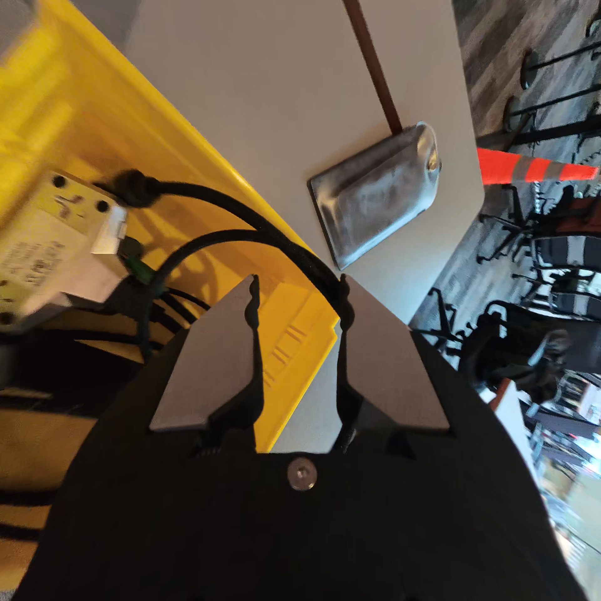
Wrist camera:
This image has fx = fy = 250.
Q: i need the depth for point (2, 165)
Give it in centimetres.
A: 11.1
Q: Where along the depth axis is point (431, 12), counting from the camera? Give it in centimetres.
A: 30.6
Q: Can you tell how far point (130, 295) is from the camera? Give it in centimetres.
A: 16.5
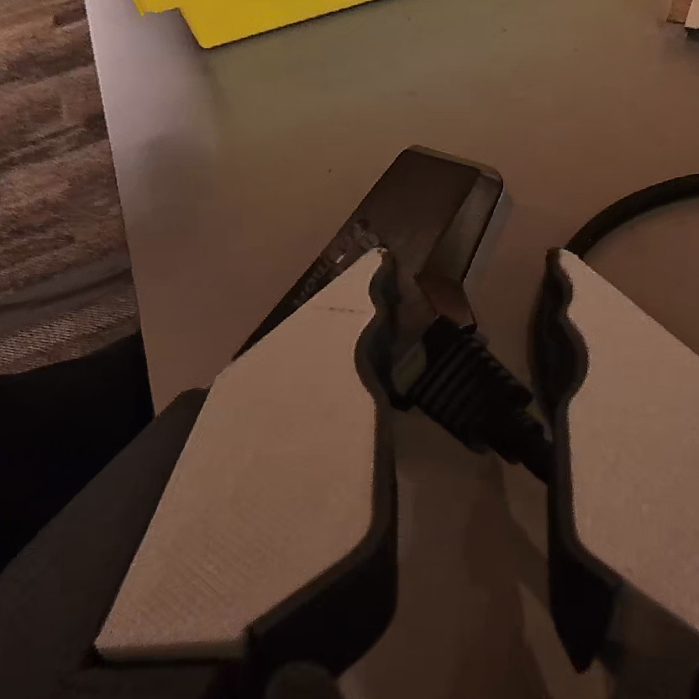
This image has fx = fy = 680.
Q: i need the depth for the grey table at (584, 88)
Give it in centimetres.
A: 27.1
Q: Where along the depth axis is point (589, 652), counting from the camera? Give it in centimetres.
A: 7.3
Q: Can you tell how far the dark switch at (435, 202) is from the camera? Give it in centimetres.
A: 18.1
